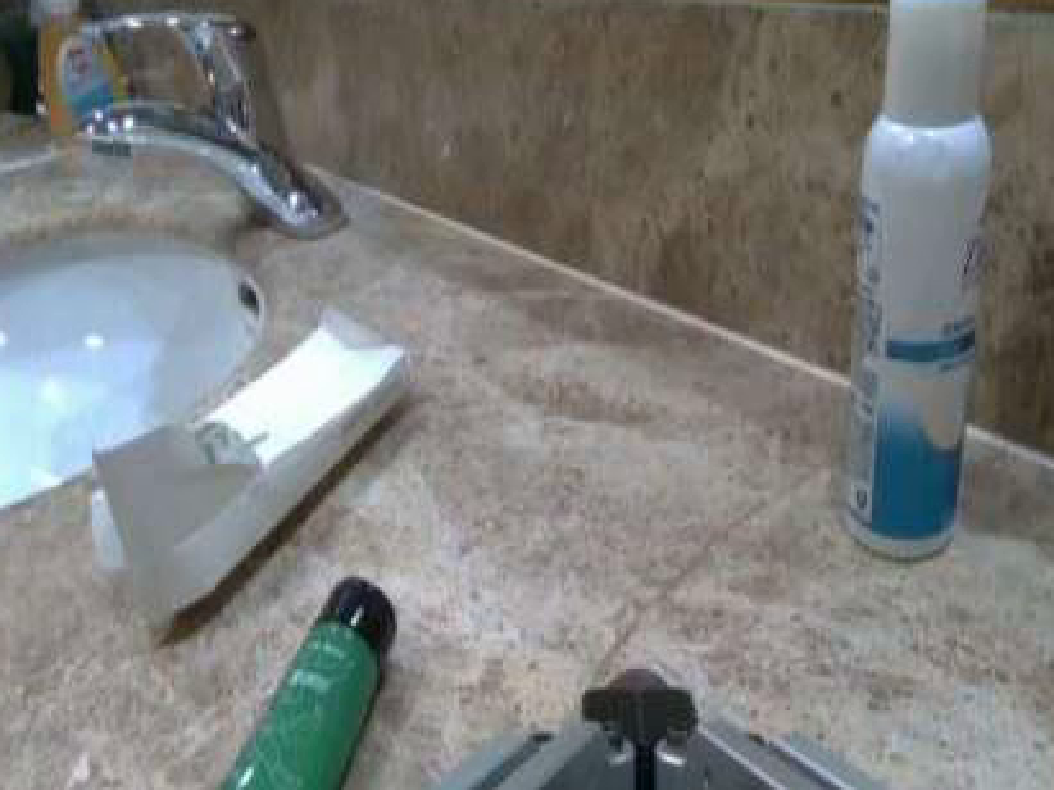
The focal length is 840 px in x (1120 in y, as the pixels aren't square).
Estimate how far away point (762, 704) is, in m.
0.25
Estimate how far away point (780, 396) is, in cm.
38.2
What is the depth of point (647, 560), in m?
0.31
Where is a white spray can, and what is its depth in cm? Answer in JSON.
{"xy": [914, 273], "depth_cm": 25.6}
